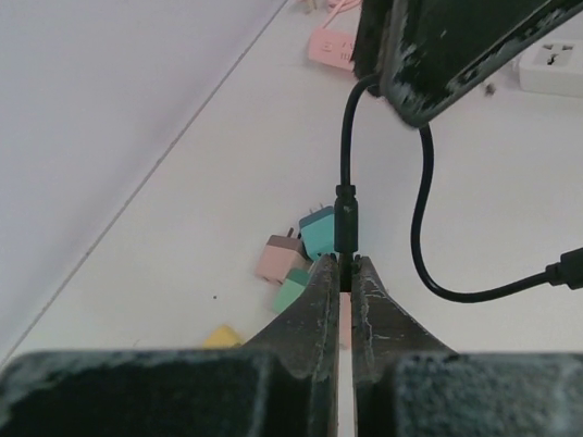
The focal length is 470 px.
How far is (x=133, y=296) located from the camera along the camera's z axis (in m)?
0.583

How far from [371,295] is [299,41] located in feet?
2.245

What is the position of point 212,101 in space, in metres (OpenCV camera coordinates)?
(-0.120, -0.182, 0.744)

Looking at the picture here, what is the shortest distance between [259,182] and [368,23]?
45.0cm

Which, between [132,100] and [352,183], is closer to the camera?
[352,183]

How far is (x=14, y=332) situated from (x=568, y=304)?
2.109ft

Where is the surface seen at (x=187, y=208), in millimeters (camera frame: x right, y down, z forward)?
(-132, -14, 627)

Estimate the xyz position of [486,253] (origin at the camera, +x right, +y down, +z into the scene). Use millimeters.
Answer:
(173, 32, 397)

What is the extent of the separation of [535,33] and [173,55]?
69.2cm

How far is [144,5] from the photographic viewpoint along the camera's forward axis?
26.18 inches

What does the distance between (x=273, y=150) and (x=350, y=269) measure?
19.41 inches

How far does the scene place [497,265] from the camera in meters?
0.386

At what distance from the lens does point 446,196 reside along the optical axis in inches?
17.68

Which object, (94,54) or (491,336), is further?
(94,54)

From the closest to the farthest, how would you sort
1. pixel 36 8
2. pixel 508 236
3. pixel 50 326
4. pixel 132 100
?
pixel 508 236
pixel 36 8
pixel 50 326
pixel 132 100

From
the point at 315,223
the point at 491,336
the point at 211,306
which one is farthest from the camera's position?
the point at 211,306

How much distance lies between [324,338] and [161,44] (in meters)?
0.697

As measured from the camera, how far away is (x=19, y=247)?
0.625m

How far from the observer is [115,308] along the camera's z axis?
0.584 m

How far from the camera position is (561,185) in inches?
15.63

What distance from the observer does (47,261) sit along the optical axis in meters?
0.654

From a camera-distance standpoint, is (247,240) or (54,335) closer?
(247,240)

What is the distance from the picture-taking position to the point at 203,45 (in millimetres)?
746
